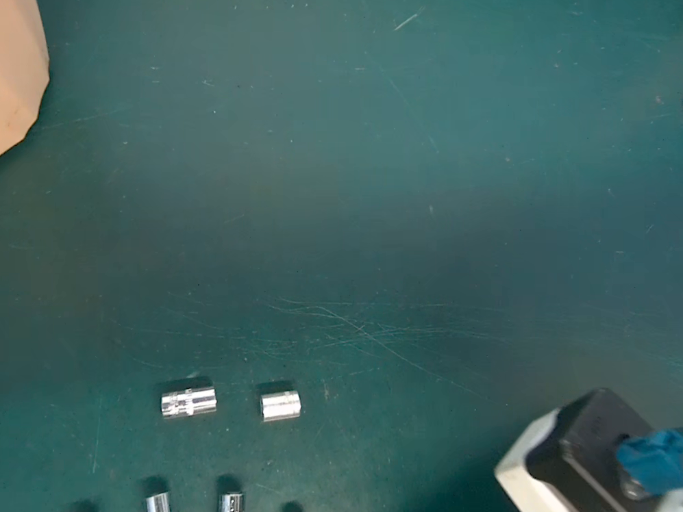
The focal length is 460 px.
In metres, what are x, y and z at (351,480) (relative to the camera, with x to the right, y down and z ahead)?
(0.005, 0.107, 0.233)

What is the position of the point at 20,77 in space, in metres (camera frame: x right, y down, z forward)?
(-0.146, -0.076, 0.206)

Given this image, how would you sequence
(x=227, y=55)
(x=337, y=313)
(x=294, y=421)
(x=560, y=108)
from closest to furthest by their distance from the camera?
(x=294, y=421)
(x=337, y=313)
(x=227, y=55)
(x=560, y=108)

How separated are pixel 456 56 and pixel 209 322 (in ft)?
0.79

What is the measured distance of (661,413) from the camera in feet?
0.97

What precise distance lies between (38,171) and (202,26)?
0.407 feet

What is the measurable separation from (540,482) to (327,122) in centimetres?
21.2

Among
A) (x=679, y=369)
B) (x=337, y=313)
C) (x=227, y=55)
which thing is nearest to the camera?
(x=337, y=313)

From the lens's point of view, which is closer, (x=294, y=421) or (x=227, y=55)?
(x=294, y=421)

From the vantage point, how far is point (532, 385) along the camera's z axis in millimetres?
277

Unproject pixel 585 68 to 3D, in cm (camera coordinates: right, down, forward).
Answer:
(18.9, -13.6, 36.5)

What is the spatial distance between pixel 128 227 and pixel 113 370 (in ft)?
0.22

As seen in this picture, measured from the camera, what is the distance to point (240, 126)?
10.58 inches

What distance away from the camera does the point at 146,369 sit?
220 millimetres

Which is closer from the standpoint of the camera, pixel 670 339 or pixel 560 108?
pixel 670 339

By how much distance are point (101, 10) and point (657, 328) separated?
1.304 ft

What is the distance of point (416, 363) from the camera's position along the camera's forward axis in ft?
0.85

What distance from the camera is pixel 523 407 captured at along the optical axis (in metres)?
0.27

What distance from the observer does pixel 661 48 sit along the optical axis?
0.40m

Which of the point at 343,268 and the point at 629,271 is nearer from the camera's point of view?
the point at 343,268

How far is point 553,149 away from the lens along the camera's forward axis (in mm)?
332

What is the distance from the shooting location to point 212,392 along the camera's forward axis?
0.22 meters
